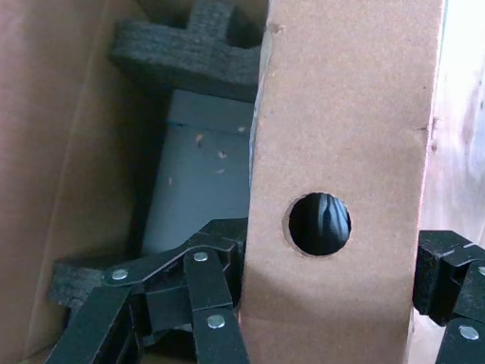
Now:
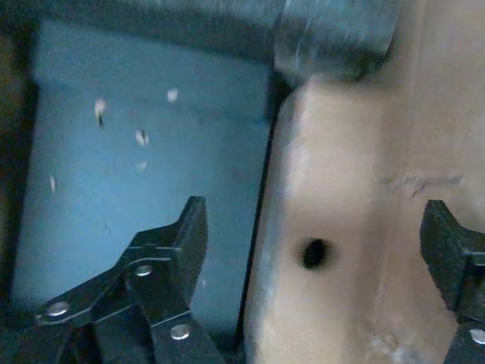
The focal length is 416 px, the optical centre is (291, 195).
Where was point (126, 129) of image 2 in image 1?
[213, 149]
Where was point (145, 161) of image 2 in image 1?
[223, 169]
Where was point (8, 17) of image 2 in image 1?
[156, 88]
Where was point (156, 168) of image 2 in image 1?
[229, 173]
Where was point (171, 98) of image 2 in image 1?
[240, 131]
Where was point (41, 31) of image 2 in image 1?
[173, 95]
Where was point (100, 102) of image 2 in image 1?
[199, 134]
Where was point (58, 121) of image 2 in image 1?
[176, 144]
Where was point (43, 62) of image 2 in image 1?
[172, 112]
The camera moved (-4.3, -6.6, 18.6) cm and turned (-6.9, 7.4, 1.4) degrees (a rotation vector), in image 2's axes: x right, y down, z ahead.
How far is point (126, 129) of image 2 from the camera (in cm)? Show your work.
Match in image 1: (213, 149)
Lens distortion: small
With the camera's turn undone = (213, 149) rotated by (6.9, -7.4, -1.4) degrees = (151, 98)
Disparity in y = 98 − 129 = -31 px
Pixels from centre = 98 − 195 = -97 px
Depth = (focal length × move down − pixels from centre × move ahead) / disparity = (416 × (-6.6) − (-97) × 18.6) / (-31) = (-2745.6 − (-1804.2)) / (-31) = -941.4 / (-31) = 30.4 cm
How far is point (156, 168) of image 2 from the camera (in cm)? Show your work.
Match in image 1: (229, 173)
Lens distortion: small
With the camera's turn undone = (229, 173) rotated by (6.9, -7.4, -1.4) degrees = (170, 123)
Disparity in y = 123 − 168 = -45 px
Pixels from centre = 123 − 195 = -72 px
Depth = (focal length × move down − pixels from centre × move ahead) / disparity = (416 × (-6.6) − (-72) × 18.6) / (-45) = (-2745.6 − (-1339.2)) / (-45) = -1406.4 / (-45) = 31.3 cm
